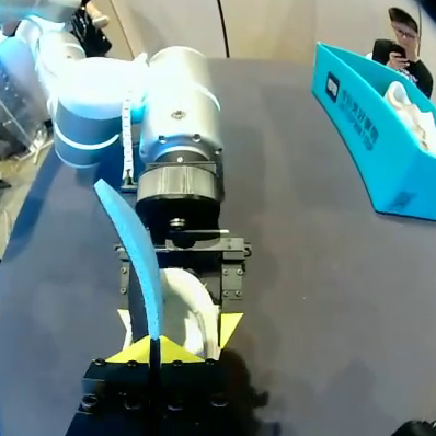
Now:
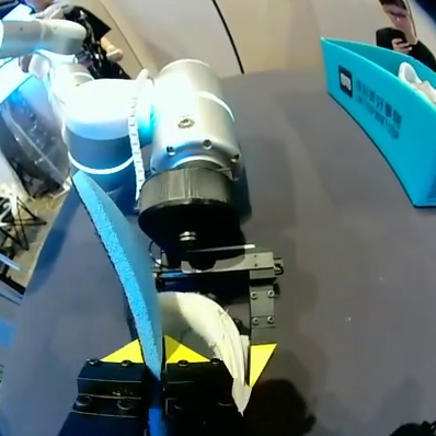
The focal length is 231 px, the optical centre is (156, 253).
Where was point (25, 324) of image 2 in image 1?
[4, 294]
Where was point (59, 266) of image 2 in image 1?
[37, 236]
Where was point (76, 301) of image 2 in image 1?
[56, 271]
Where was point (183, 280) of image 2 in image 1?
[165, 255]
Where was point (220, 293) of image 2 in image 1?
[197, 267]
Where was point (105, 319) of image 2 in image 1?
[86, 288]
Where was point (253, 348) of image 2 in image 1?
[223, 316]
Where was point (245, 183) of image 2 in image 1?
[222, 169]
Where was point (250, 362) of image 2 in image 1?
[220, 327]
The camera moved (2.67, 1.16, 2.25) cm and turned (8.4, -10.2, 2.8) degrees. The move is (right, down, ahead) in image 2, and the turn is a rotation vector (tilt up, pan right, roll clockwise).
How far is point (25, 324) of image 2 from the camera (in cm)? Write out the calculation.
Match in image 1: (4, 294)
Lens distortion: too large to triangulate
Depth ≈ 34.0 cm
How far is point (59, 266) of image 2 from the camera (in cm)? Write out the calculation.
Match in image 1: (37, 236)
Lens distortion: too large to triangulate
Depth ≈ 37.3 cm
